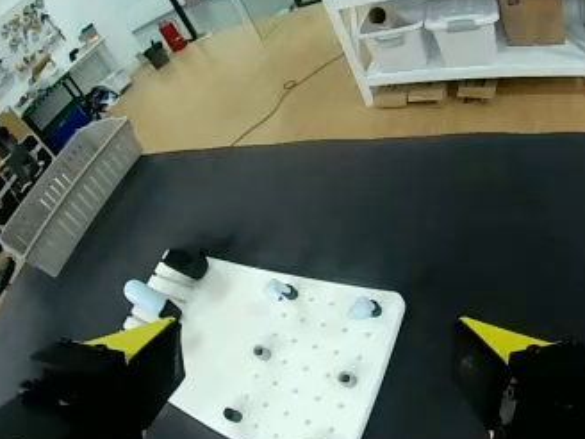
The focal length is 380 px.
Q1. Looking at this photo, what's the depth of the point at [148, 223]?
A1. About 21 in from the camera.

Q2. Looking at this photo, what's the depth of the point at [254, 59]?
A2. About 113 in from the camera.

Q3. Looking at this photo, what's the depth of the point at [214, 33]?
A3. About 158 in from the camera.

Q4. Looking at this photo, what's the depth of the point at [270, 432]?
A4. About 10 in from the camera.

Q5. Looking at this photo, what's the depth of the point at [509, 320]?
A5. About 9 in from the camera.

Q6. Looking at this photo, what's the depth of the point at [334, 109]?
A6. About 75 in from the camera.

